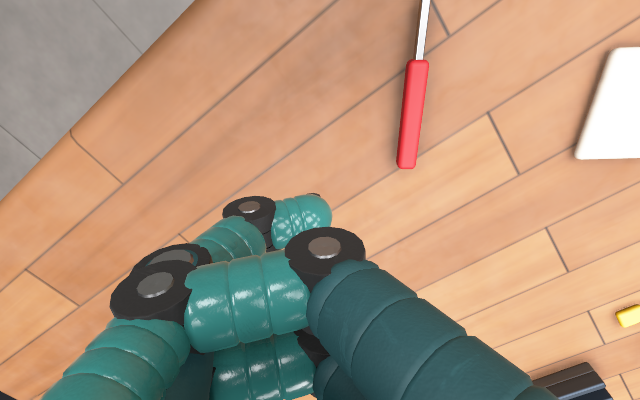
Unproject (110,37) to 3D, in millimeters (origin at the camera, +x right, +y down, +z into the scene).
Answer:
(-657, -509, 1007)

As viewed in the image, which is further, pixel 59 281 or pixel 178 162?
pixel 59 281

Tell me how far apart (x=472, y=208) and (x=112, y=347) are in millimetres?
363

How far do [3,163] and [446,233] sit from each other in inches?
63.07

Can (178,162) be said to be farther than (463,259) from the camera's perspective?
No

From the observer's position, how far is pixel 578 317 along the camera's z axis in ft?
1.399

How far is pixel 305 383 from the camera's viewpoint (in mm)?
74

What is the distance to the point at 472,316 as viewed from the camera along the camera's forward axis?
430mm

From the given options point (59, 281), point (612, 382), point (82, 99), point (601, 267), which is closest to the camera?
point (601, 267)

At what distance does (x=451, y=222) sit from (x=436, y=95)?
0.144 metres

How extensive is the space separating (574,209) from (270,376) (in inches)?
15.86

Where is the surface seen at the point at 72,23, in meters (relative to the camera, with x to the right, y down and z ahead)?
(-0.764, -0.545, 0.991)

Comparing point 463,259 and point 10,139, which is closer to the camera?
point 463,259

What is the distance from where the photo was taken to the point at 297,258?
0.217ft

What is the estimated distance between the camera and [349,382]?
6.7 cm

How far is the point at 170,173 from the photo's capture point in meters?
0.342

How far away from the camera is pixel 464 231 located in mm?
368

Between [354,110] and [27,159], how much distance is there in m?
1.450

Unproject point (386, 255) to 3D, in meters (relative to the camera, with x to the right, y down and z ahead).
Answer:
(0.080, 0.067, 0.386)

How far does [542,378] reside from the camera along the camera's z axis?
1.581ft

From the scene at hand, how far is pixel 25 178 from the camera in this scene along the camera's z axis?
0.356 m

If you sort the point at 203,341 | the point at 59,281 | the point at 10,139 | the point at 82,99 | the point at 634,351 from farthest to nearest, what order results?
the point at 10,139, the point at 82,99, the point at 634,351, the point at 59,281, the point at 203,341

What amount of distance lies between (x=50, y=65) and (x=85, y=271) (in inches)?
39.96
